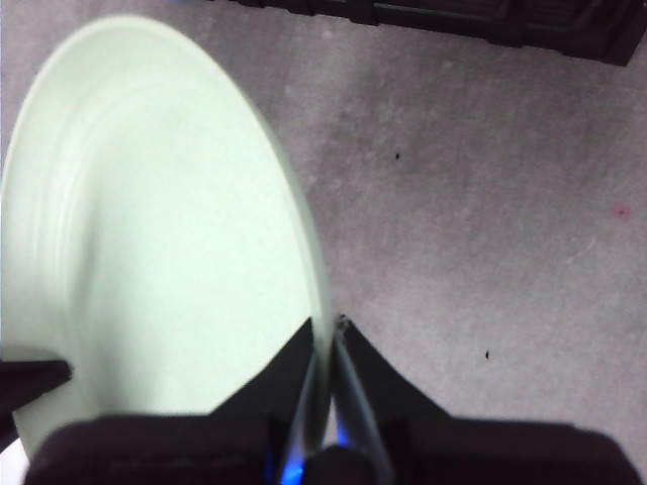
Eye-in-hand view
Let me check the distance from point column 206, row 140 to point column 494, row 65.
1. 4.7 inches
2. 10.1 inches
2.
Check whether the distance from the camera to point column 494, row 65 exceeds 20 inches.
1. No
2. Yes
1.
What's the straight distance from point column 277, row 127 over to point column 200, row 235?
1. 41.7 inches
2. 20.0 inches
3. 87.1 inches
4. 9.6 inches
4.
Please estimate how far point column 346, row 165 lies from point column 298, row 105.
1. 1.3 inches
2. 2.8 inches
2.
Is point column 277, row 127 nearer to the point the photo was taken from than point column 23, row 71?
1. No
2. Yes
2.
